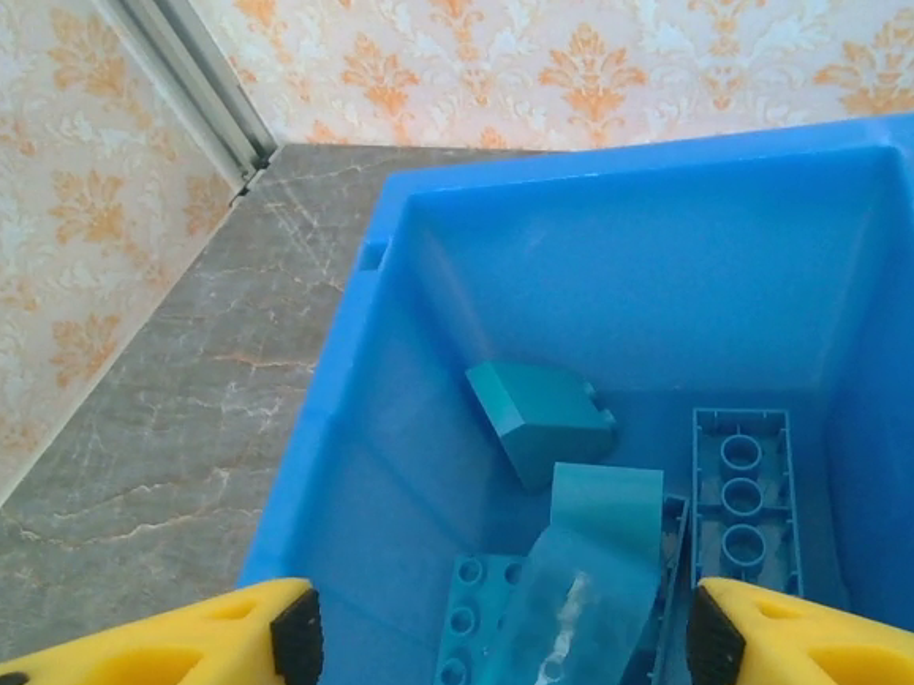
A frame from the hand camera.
From the camera, how far is the small blue brick @ (544, 415)? [millimetres]
Approximately 215 millimeters.
In the left-right direction, how far is the small blue brick @ (544, 415) from the fingers? [millimetres]
Right 14 millimeters.
